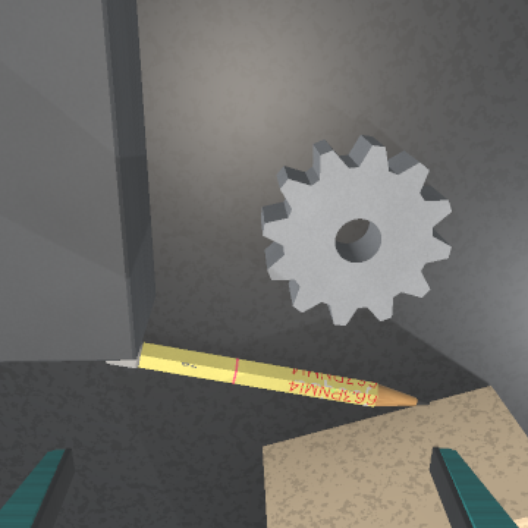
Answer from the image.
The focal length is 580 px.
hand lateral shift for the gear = Right 1.3 inches.
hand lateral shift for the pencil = Right 0.2 inches.
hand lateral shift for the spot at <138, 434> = Left 1.6 inches.
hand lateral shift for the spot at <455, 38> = Right 2.2 inches.
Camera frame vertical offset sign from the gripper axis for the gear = Up.
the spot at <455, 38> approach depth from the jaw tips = 2.3 inches.
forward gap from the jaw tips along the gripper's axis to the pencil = 1.9 inches.
